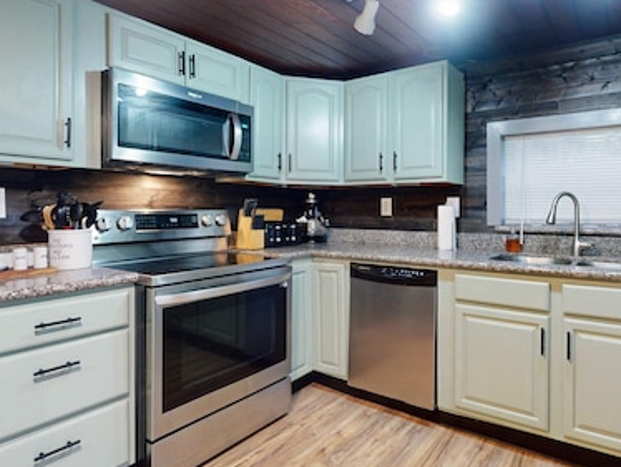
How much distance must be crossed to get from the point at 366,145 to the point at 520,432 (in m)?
1.95

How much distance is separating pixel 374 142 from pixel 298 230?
2.83 ft

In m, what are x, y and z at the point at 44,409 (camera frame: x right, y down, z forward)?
(-0.89, 0.60, 1.65)

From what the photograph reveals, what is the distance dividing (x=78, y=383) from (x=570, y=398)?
200 cm

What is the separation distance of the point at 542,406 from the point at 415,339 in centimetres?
69

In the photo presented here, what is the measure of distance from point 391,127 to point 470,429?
1864 mm

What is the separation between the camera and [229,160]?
2.48 m

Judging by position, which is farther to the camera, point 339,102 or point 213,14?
point 339,102

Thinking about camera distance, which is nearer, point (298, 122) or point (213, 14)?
point (213, 14)

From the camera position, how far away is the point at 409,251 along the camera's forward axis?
256 centimetres

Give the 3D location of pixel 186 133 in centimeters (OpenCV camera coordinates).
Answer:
(-60, -52, 228)

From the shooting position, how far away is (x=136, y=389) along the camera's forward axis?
189 centimetres

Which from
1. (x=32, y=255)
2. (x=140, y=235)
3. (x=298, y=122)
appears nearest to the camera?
(x=32, y=255)

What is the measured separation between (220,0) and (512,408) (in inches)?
94.8

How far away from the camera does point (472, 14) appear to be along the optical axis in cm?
201

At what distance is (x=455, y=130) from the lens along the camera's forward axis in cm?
260

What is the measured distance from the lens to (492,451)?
1939 mm

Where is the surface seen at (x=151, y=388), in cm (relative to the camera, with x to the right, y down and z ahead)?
(-61, 61, 185)

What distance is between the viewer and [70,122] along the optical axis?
2.00 meters

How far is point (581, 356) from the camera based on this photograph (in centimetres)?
169

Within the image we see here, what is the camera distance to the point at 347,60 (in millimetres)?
2841

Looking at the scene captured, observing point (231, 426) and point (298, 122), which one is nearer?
point (231, 426)

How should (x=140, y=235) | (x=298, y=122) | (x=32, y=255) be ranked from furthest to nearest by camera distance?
(x=298, y=122), (x=140, y=235), (x=32, y=255)
